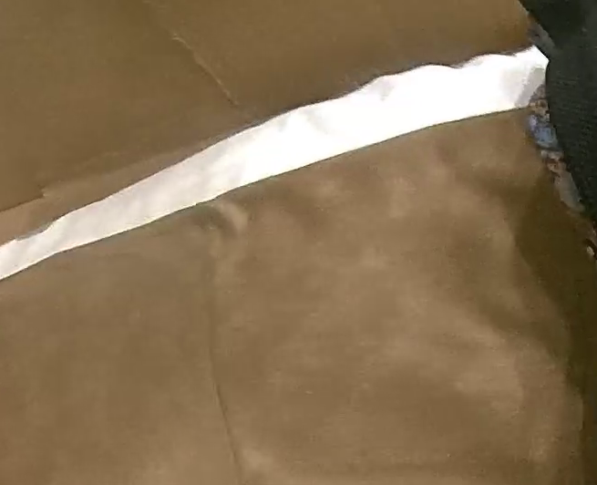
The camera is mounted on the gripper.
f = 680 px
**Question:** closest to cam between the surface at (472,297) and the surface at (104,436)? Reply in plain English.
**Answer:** That's the surface at (472,297).

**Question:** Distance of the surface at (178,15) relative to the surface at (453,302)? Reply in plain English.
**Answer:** 0.261 meters

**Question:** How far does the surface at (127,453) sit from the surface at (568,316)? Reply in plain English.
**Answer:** Straight line: 0.189 meters.

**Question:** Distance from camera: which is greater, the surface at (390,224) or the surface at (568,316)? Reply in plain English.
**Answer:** Farther: the surface at (390,224)

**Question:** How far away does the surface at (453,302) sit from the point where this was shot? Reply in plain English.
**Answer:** 0.245 meters.

